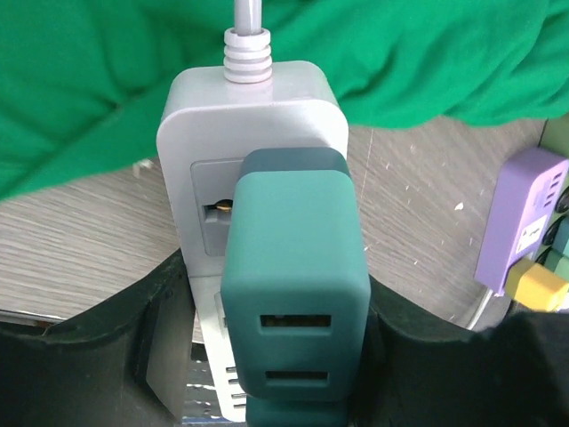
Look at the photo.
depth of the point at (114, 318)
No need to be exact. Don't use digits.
Seventy-six millimetres.
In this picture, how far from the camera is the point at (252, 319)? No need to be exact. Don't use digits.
Seventy-two millimetres.
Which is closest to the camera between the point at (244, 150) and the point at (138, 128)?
The point at (244, 150).
